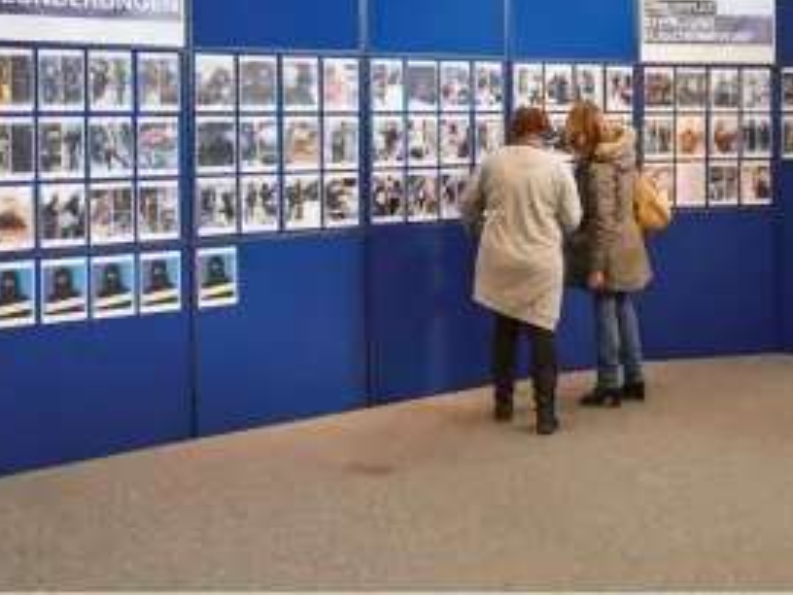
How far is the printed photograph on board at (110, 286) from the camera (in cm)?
558.2
